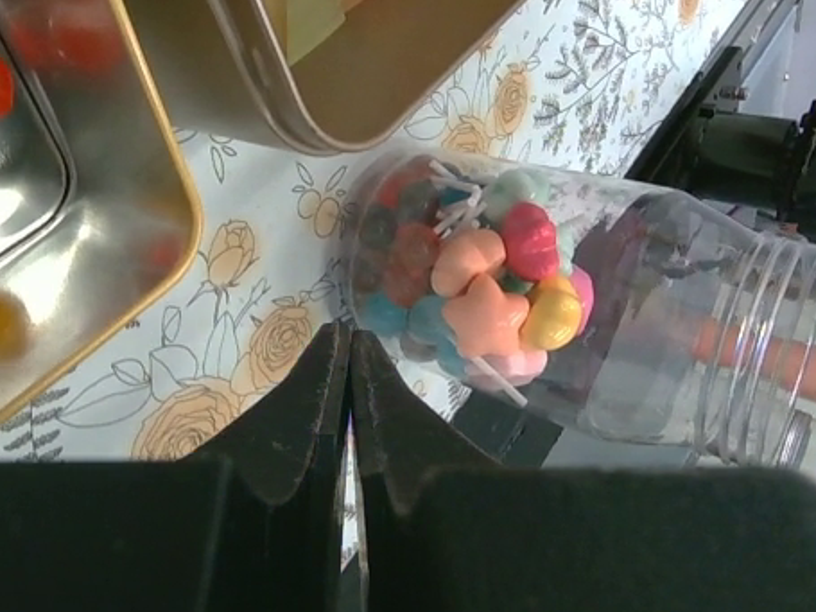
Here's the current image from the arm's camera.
The true width of the jar @ (607, 304) is 2.9 inches.
Straight-line distance, the jar @ (607, 304) to the tray @ (88, 223): 5.2 inches.
At its longest, the jar @ (607, 304) measures roughly 5.0 inches.
